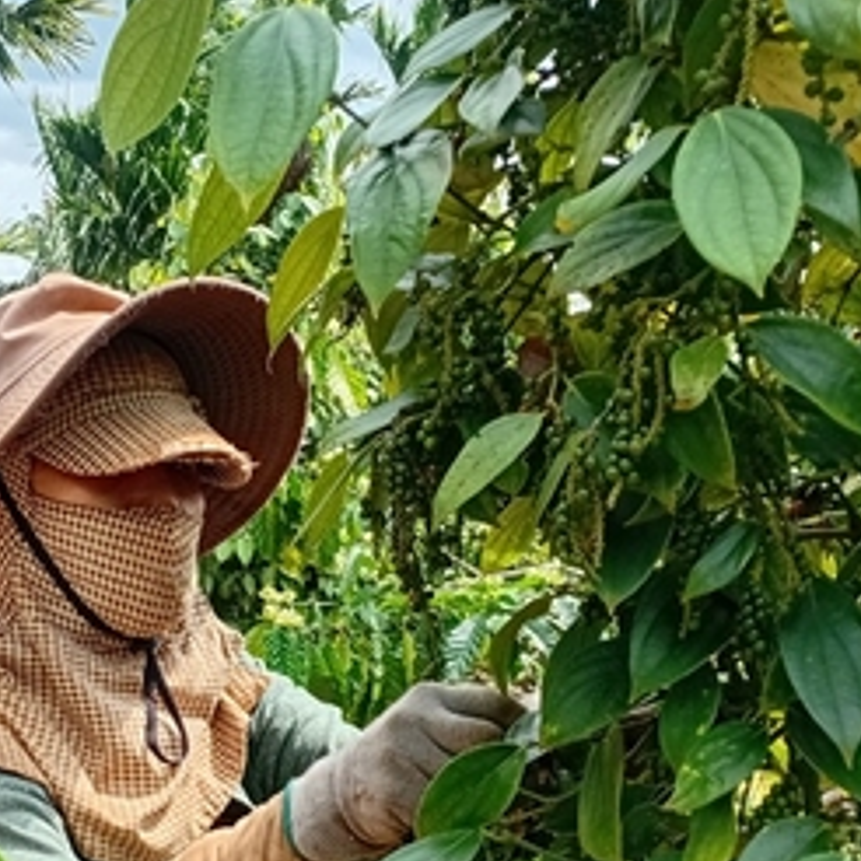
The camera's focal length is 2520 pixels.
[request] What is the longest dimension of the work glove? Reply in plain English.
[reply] Roughly 19cm.
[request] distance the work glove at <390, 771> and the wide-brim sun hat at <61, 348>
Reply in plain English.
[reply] roughly 52cm
